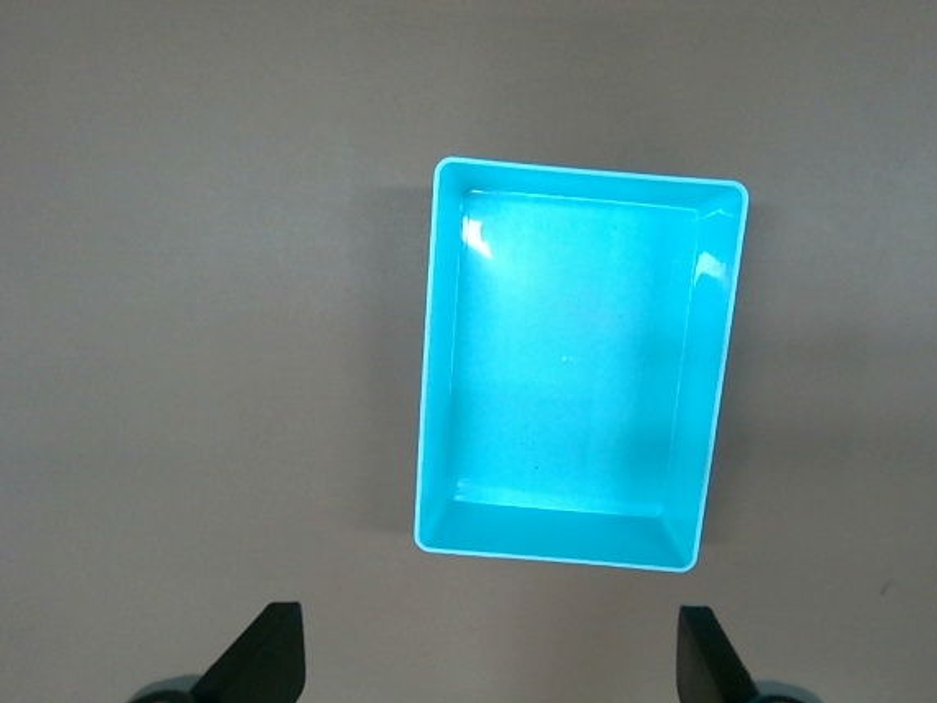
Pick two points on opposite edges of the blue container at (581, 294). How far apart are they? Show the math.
True size ≈ 24.5 cm
Edge pixels: (426, 353), (722, 378)
Size in the image = sqrt((722 - 426)^2 + (378 - 353)^2) = 297 px
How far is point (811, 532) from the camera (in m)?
0.642
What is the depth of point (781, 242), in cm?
58.9
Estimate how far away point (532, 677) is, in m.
0.671
